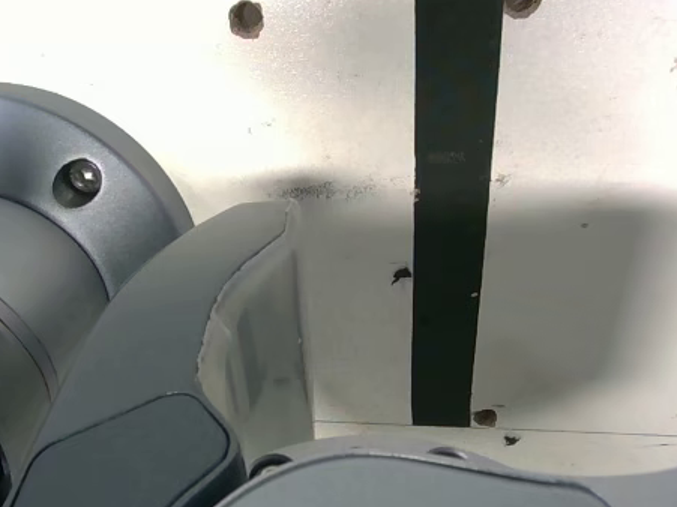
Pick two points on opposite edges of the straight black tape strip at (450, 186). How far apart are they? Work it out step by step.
Real span ~ 2.0 cm
Endpoints: (415, 184), (489, 190)
Span in the image = sqrt((489 - 415)**2 + (190 - 184)**2) = 74 px
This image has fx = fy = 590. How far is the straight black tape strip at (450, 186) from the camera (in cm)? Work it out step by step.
Depth = focal length * real span / span in the image = 590 * 2.0 / 74 = 15.9 cm
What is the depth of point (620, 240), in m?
0.161
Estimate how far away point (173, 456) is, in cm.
6.8
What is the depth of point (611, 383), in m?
0.188
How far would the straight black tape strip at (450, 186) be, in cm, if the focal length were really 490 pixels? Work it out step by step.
Depth = focal length * real span / span in the image = 490 * 2.0 / 74 = 13.2 cm
